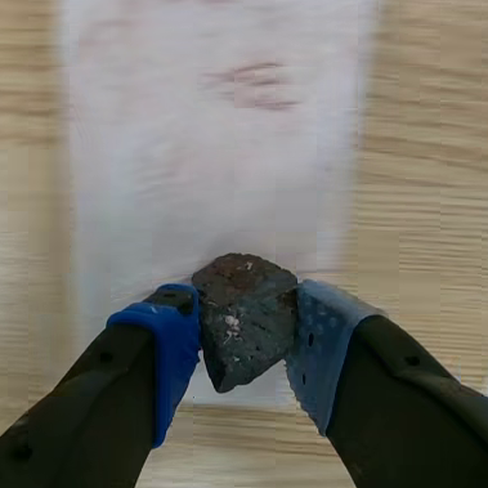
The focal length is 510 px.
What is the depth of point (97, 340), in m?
0.108
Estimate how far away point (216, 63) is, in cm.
9.7
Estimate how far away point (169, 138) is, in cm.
10.6
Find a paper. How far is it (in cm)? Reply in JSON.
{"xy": [214, 94], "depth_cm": 10.0}
